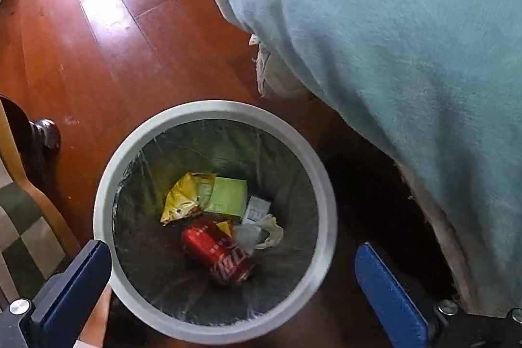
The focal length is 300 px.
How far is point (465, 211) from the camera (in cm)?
7.7
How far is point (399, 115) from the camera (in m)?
0.083
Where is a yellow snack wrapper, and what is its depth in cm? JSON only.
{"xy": [184, 199], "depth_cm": 40.2}
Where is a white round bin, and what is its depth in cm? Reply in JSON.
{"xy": [324, 202], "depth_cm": 27.5}
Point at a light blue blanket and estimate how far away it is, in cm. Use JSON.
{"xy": [452, 23], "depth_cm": 5.9}
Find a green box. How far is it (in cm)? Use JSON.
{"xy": [230, 197], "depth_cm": 44.5}
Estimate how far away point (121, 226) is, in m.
0.310
